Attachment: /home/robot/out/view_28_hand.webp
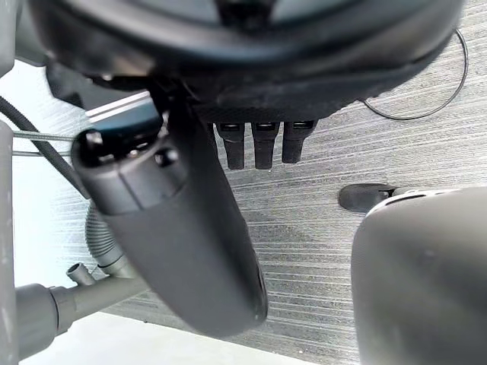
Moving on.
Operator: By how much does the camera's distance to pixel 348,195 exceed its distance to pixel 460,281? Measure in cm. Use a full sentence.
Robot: Compared with pixel 460,281, pixel 348,195 is farther from the lens by 47.4 centimeters.
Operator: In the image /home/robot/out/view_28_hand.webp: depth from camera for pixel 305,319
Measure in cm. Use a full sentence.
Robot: Relative to the camera, pixel 305,319 sits at a depth of 63.9 centimeters.
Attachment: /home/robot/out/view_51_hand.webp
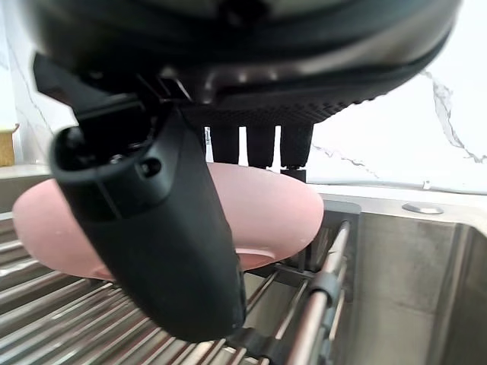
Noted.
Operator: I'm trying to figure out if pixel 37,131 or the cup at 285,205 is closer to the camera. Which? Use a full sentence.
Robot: In this photo, of pixel 37,131 and the cup at 285,205, the one closer to the camera is the cup at 285,205.
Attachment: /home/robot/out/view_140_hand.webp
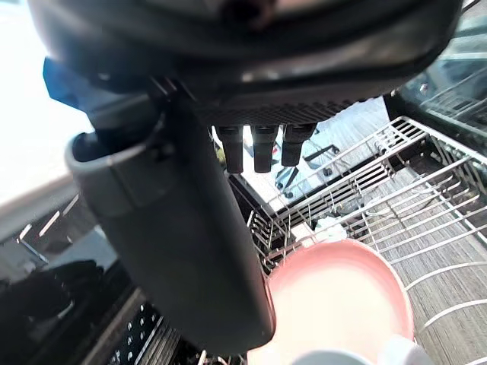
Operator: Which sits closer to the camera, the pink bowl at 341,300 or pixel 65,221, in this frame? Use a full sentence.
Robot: Comparing the pink bowl at 341,300 with pixel 65,221, the nearer to the camera is pixel 65,221.
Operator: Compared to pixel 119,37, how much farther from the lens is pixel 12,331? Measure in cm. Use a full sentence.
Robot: The distance from the camera to pixel 12,331 minus the distance to pixel 119,37 comes out to 11.7 centimeters.
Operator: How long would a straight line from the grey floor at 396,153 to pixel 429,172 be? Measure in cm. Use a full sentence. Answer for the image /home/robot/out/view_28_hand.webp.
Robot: A straight line from the grey floor at 396,153 to pixel 429,172 would be 8.2 centimeters long.
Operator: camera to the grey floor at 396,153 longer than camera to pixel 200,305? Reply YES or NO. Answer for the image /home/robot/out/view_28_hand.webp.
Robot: YES
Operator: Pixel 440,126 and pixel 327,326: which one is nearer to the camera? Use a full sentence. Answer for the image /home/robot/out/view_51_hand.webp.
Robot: Of pixel 327,326 and pixel 440,126, the one nearer the lens is pixel 327,326.
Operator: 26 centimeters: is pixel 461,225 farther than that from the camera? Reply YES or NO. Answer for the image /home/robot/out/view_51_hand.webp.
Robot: NO
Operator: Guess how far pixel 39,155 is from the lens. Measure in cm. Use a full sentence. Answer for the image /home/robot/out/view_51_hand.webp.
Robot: The estimated depth of pixel 39,155 from the camera is 81.2 centimeters.
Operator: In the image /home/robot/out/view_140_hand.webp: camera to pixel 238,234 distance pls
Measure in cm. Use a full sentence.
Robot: The range from the camera to pixel 238,234 is 6.9 centimeters.
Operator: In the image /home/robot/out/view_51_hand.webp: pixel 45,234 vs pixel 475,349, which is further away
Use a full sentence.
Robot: Depth comparison of pixel 45,234 and pixel 475,349: the farther is pixel 475,349.
